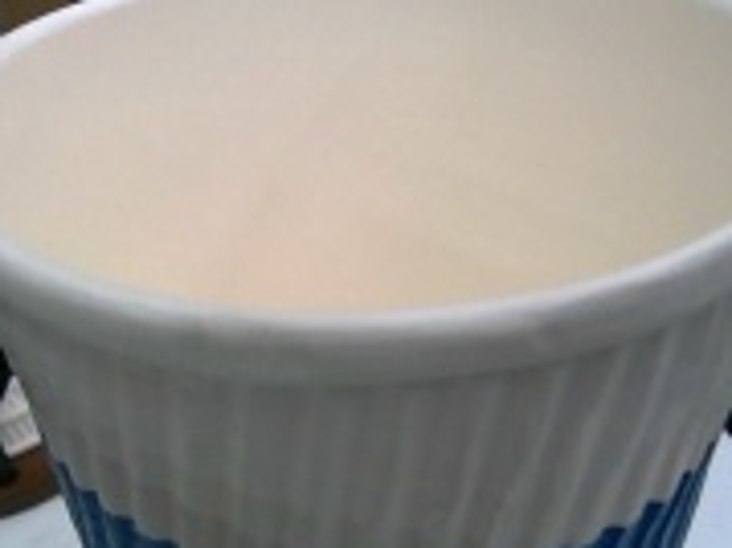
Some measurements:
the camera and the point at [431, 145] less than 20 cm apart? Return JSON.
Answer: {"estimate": true}
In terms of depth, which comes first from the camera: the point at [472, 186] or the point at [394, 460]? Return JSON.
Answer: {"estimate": "point at [394, 460]"}
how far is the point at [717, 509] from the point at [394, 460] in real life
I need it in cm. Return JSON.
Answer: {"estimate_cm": 26.1}
